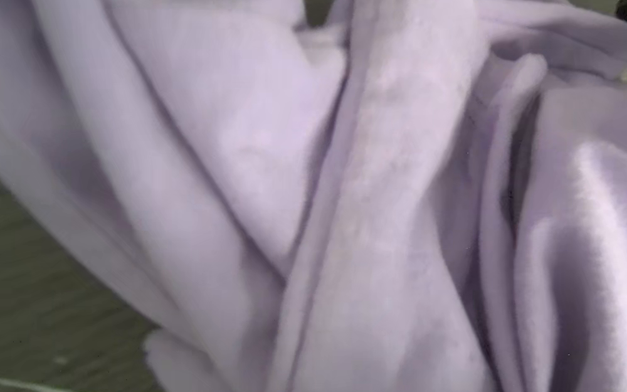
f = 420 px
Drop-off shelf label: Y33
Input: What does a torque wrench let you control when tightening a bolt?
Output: The amount of torque applied
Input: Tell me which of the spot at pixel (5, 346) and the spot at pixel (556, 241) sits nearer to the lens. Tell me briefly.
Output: Should be the spot at pixel (556, 241).
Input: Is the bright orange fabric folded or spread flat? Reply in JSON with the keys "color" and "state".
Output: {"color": "pale purple, not bright orange", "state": "folded"}
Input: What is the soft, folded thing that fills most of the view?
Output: It is a piece of fabric, possibly a garment, lying in loose folds.
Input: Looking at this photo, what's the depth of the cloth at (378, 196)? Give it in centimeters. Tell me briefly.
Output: That's 8.4 cm.
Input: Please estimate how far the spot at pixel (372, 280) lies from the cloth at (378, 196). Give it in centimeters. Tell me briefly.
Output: approx 1.6 cm
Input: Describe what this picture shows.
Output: A close, slightly blurry view shows pale purple fabric bunched in folds above a dark surface.
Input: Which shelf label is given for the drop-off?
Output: Y33
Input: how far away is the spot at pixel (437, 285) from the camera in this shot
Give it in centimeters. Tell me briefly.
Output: Maybe 8.1 cm.
